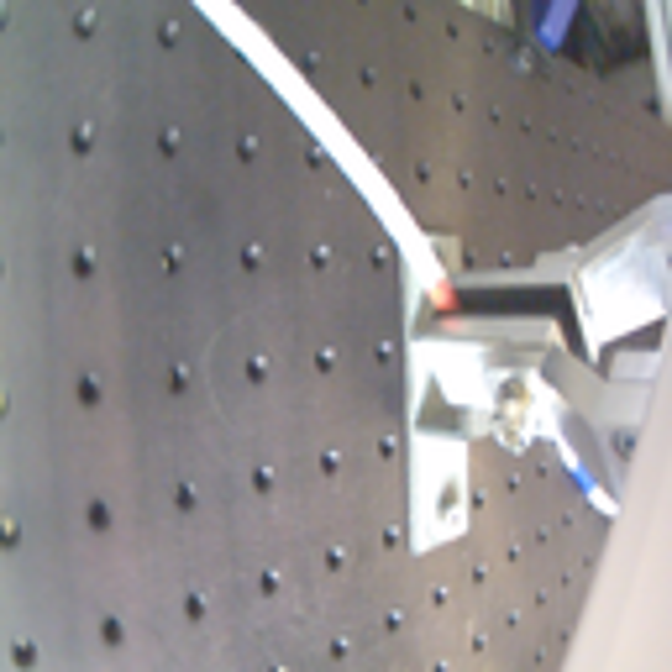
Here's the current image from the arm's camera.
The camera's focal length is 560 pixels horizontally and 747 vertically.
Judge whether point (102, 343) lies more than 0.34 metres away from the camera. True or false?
False
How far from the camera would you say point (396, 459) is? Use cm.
19.5 centimetres
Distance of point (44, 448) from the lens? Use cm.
12.7 centimetres
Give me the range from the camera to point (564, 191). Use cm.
26.8 centimetres
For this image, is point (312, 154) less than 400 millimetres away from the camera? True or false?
True
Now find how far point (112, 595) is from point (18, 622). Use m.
0.026 metres
